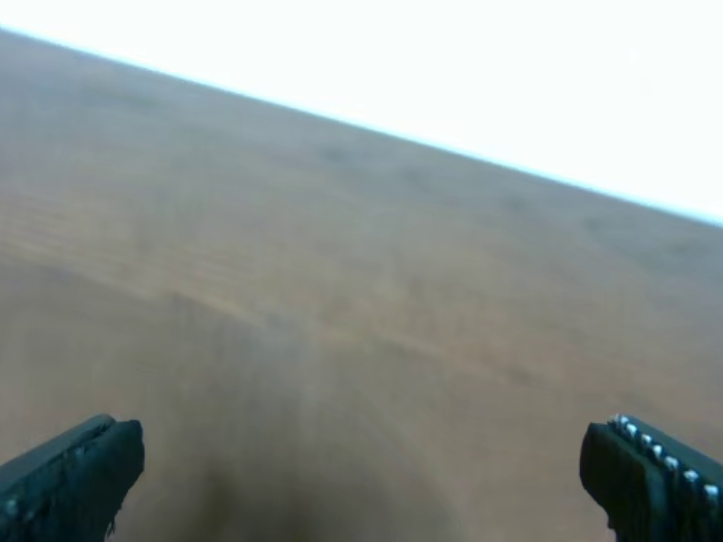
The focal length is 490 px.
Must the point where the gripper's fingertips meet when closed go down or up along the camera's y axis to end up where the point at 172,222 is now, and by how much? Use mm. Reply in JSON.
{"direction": "up", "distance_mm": 69}

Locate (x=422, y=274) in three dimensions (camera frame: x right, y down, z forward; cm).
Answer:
(4.7, 0.3, 37.9)

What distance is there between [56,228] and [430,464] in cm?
27.7

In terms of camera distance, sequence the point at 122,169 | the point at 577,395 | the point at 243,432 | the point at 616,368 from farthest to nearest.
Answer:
the point at 122,169 > the point at 616,368 > the point at 577,395 > the point at 243,432

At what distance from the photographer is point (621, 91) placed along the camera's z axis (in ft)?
1.731

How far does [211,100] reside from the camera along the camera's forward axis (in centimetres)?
52.6

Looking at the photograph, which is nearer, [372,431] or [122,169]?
[372,431]

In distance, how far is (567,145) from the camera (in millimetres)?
569

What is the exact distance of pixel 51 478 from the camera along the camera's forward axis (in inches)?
2.92

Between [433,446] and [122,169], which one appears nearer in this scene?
[433,446]

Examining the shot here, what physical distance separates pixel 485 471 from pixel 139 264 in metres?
0.242

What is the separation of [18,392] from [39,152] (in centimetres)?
22.8

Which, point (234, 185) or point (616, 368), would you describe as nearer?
point (616, 368)

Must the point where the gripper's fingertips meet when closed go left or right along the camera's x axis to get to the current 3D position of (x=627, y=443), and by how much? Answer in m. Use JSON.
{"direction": "right", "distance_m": 0.048}

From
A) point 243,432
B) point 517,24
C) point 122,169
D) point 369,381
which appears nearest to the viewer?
point 243,432

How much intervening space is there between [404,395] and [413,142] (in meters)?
0.371

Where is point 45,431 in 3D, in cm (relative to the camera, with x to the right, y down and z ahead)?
(-14.2, 7.2, 21.9)

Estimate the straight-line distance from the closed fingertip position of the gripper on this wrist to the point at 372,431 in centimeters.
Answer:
17.3

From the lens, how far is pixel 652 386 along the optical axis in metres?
0.344

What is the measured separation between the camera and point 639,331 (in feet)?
1.289

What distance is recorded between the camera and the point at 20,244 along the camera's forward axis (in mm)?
301

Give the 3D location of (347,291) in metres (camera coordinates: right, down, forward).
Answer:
(-0.010, 0.014, 0.342)

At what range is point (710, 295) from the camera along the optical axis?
1.544 ft

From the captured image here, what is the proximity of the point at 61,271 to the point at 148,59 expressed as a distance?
1.149 ft

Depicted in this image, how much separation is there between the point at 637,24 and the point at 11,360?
1.948 feet

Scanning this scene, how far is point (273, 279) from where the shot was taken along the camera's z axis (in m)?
0.333

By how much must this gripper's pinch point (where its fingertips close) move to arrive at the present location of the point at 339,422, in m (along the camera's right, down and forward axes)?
(-0.012, 0.047, 0.165)
